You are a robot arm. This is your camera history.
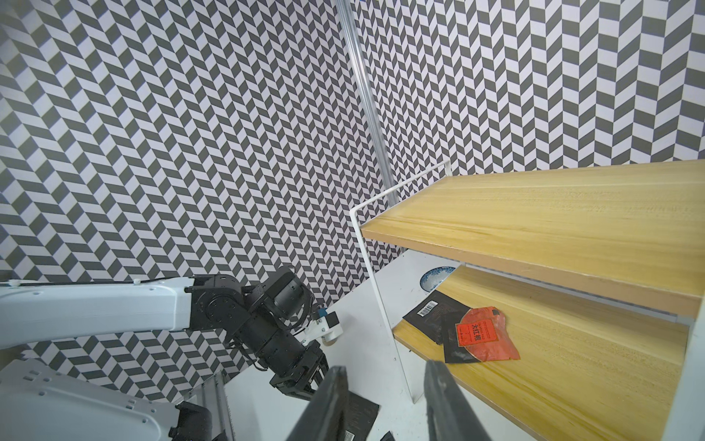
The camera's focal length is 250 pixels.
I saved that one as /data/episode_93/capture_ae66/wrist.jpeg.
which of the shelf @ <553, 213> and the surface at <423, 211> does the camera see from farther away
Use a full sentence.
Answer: Between the shelf @ <553, 213> and the surface at <423, 211>, the greater distance from the camera belongs to the surface at <423, 211>.
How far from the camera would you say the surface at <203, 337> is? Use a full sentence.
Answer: The camera is separated from the surface at <203, 337> by 0.629 meters.
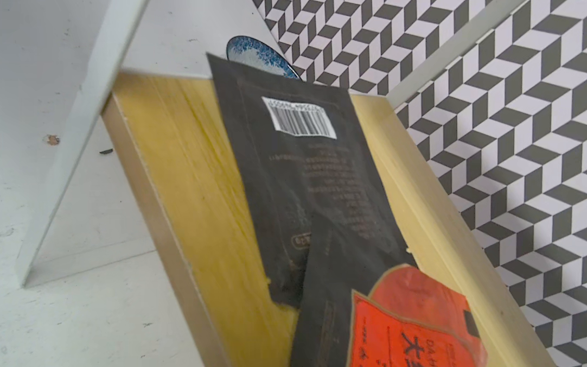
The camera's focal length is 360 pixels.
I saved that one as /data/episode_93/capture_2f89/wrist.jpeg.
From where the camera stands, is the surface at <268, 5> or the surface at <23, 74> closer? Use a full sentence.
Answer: Depth-wise, of the surface at <268, 5> and the surface at <23, 74>, the nearer is the surface at <23, 74>.
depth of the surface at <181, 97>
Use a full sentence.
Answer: The surface at <181, 97> has a depth from the camera of 0.129 meters.
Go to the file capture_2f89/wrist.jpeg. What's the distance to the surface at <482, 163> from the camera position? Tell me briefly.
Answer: The camera depth at the surface at <482, 163> is 0.471 meters.
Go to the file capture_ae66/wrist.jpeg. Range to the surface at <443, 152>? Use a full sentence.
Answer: Seen from the camera, the surface at <443, 152> lies at a depth of 0.690 meters.
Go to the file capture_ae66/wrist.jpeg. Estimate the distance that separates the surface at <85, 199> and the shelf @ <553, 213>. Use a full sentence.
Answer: The 3D distance between the surface at <85, 199> and the shelf @ <553, 213> comes to 0.771 meters.
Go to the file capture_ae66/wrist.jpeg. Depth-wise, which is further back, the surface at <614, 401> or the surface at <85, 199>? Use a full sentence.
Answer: Of the surface at <614, 401> and the surface at <85, 199>, the camera is farther from the surface at <85, 199>.
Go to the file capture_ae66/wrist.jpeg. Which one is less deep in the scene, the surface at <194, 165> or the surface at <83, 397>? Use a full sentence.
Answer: Comparing how far the surface at <194, 165> and the surface at <83, 397> are from the camera, the nearer is the surface at <83, 397>.
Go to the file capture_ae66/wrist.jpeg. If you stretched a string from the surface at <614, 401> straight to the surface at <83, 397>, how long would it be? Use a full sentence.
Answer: Going straight from the surface at <614, 401> to the surface at <83, 397> covers 0.593 meters.
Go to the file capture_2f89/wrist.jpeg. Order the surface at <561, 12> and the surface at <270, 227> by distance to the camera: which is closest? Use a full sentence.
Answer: Checking the surface at <561, 12> against the surface at <270, 227>, the one with less depth is the surface at <270, 227>.
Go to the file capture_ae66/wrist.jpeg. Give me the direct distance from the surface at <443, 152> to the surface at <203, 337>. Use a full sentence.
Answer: The surface at <443, 152> and the surface at <203, 337> are 0.784 meters apart.
